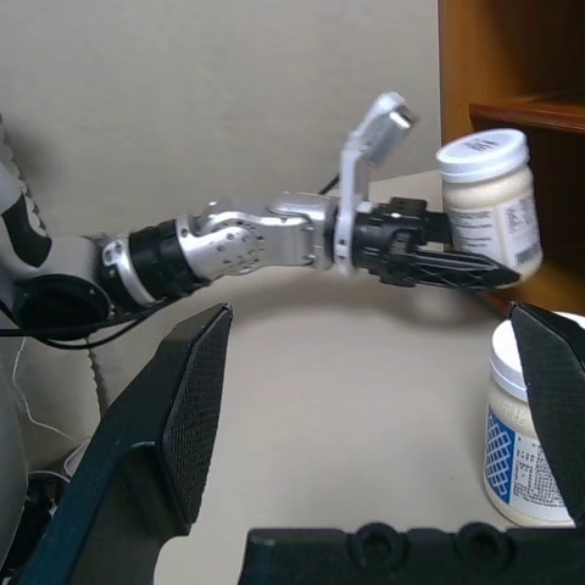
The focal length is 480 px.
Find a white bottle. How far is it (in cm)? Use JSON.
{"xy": [483, 167], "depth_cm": 29.1}
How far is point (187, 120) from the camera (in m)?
0.90
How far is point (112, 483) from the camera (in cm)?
6.3
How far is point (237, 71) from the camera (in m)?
0.89
